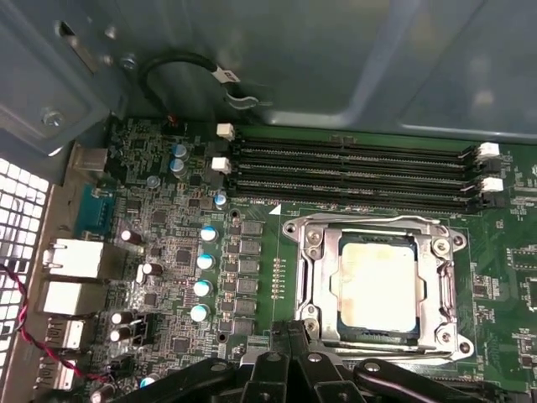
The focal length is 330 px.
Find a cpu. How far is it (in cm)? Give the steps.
Location: (377, 284)
Opposite edges: (372, 329), (374, 243)
Size in the image = sqrt((374 - 372)^2 + (329 - 243)^2) = 86 px
Physical size: about 4.4 cm
Depth = focal length * physical size / size in the image = 330 * 4.4 / 86 = 16.9 cm
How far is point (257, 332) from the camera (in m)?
0.174
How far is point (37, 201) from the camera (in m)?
0.148
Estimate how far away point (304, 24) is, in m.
0.132
